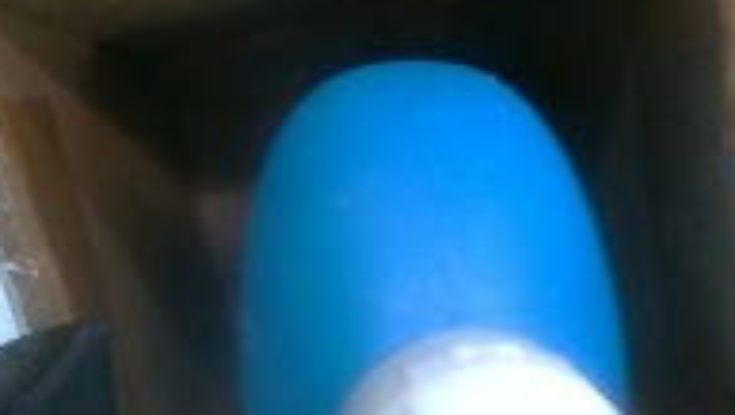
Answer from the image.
### Are the camera and the cardboard walls seen at [695, 138] less than 3.8 inches apart? Return a boolean.
False

### Between the surface at [215, 62] and the surface at [637, 81], what's closest to the camera?
the surface at [637, 81]

### Depth of the surface at [241, 59] from the viewer?
11.2 inches from the camera.

### Work out which of the surface at [637, 104] and the surface at [702, 9] is closer to the camera.
Pretty sure it's the surface at [702, 9].

### what is distance of the surface at [706, 249] to the camera
That's 5.9 inches.

### What's the camera depth reading for the surface at [32, 264]?
That's 5.2 inches.

